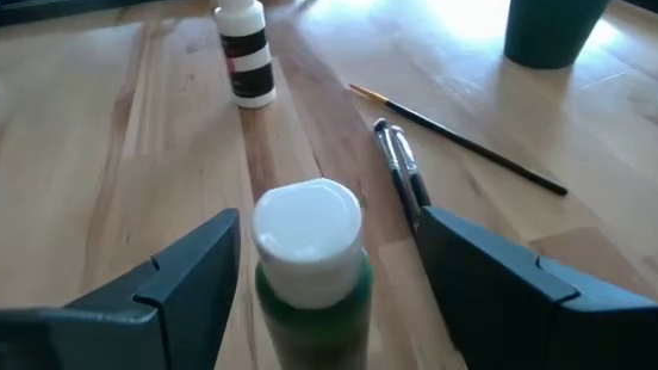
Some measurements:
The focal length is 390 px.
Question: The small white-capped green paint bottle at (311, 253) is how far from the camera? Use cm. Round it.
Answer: Approx. 9 cm

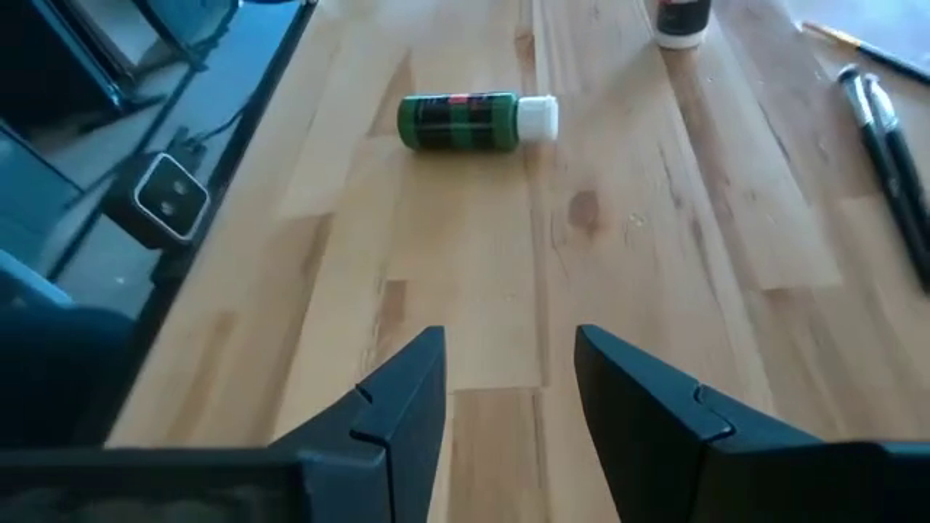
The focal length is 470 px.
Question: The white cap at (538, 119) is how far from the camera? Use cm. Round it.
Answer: Approx. 28 cm

